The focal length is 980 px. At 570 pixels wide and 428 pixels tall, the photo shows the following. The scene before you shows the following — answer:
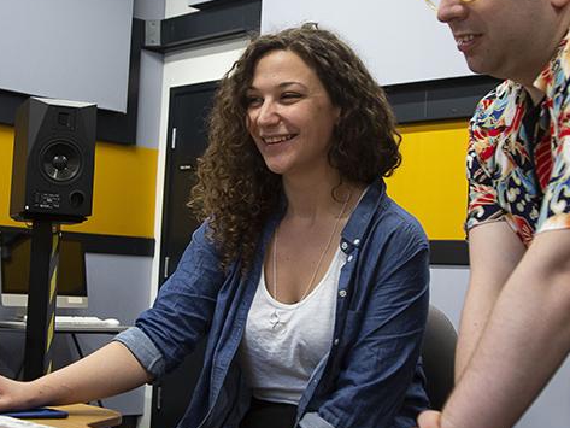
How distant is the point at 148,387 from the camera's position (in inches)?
227

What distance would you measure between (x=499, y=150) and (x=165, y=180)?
4.56 m

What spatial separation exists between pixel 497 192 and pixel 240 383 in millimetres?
679

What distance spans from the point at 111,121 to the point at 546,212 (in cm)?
481

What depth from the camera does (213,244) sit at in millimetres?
2027

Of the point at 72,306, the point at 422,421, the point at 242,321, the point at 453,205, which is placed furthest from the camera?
the point at 72,306

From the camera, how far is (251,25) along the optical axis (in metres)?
5.31

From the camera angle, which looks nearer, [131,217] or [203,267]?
[203,267]

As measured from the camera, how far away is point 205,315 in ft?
6.57

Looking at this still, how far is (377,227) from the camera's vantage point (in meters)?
1.89

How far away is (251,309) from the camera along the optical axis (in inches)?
75.5

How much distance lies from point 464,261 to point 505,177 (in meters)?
2.75

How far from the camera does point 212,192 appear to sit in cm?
208

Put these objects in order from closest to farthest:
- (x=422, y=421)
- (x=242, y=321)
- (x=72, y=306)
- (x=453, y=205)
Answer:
(x=422, y=421)
(x=242, y=321)
(x=453, y=205)
(x=72, y=306)

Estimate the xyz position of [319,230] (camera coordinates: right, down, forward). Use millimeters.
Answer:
(70, 34, 1978)

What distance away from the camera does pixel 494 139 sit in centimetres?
148

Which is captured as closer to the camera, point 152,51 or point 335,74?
point 335,74

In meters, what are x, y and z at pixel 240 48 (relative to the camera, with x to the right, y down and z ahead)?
(-0.25, -0.91, 5.39)

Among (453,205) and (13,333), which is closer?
(453,205)

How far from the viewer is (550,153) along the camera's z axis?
54.4 inches

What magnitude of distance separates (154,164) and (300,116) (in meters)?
4.07

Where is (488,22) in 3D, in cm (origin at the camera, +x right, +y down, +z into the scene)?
(27, -26, 134)

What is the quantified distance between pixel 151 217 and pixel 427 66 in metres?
2.28
